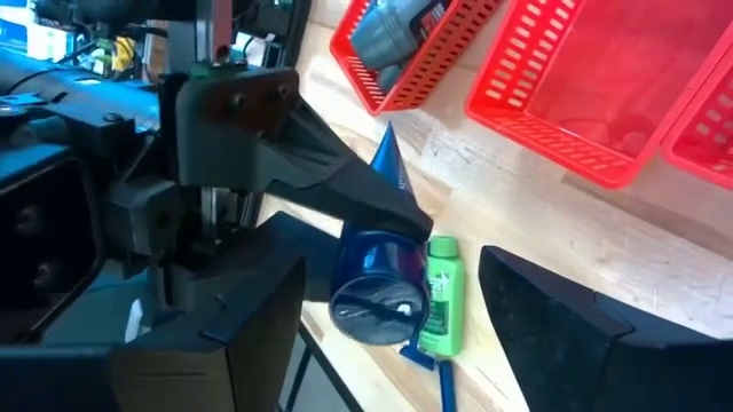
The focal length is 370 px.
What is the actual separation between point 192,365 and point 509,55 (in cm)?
26.0

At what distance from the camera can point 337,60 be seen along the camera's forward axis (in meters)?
0.362

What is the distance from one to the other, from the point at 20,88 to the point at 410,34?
0.762 feet

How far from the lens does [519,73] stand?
0.259 m

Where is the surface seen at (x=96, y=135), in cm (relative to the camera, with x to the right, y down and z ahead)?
(-8.0, -2.1, 11.1)

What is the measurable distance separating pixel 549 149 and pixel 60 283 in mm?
233

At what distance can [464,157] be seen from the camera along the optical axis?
32.5 cm

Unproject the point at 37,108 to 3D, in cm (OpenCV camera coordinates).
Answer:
(-9.9, -2.9, 11.2)

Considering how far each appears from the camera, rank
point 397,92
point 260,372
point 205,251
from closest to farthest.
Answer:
point 260,372 → point 205,251 → point 397,92

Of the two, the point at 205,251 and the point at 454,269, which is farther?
the point at 454,269

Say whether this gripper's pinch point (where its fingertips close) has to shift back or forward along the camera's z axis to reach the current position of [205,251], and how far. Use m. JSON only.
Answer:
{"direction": "forward", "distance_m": 0.032}

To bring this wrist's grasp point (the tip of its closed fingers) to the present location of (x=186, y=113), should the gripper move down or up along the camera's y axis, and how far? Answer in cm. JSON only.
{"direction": "up", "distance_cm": 4.4}

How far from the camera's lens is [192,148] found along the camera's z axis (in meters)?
0.108

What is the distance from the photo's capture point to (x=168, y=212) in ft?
0.415

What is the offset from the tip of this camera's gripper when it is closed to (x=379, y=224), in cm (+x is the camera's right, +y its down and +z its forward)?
(-0.6, -1.2, 1.0)

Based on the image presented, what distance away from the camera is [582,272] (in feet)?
0.824

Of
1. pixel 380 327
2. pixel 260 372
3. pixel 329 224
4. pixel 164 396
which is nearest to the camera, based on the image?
pixel 164 396

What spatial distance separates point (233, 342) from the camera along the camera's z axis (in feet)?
0.198

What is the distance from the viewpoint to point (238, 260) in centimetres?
13.9

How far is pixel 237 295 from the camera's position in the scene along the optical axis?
74mm

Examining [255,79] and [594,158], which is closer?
[255,79]

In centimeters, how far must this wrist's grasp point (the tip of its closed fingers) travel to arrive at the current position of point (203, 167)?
6.6

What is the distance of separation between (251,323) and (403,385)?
35.1 cm

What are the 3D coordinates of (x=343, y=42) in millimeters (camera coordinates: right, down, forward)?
(-20, -156, 360)

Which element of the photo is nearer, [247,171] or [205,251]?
[247,171]

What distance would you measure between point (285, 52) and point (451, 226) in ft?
1.175

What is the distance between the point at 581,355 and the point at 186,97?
0.110 m
